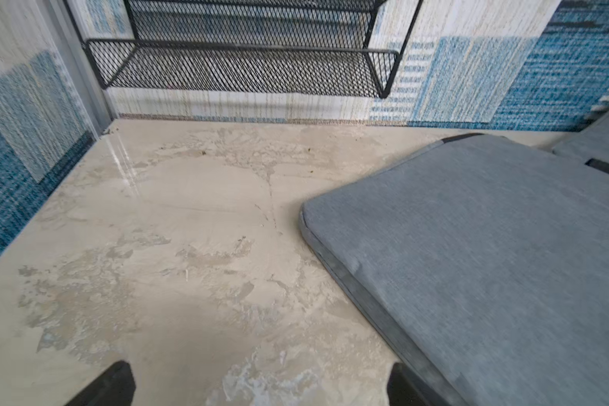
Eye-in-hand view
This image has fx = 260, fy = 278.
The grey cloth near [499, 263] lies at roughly 0.202 m from the camera.
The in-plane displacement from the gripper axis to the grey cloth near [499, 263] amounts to 0.180 m right and 0.025 m down.
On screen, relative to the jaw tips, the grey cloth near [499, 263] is higher.
